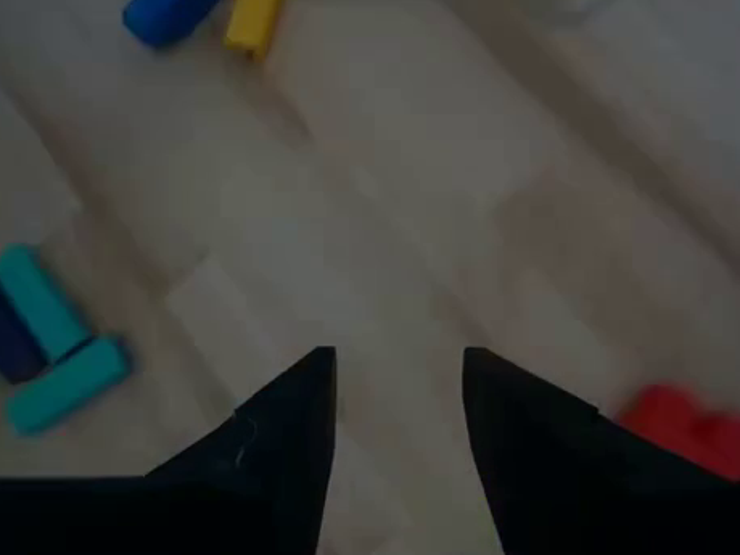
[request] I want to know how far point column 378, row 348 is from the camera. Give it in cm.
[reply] It's 29.7 centimetres away.
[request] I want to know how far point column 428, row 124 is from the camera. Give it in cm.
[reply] It's 31.0 centimetres away.
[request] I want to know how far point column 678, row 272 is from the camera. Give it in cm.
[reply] It's 28.8 centimetres away.
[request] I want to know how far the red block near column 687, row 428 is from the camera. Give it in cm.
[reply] It's 25.3 centimetres away.
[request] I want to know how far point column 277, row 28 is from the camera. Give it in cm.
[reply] It's 32.5 centimetres away.
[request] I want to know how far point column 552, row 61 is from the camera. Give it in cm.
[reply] It's 30.8 centimetres away.
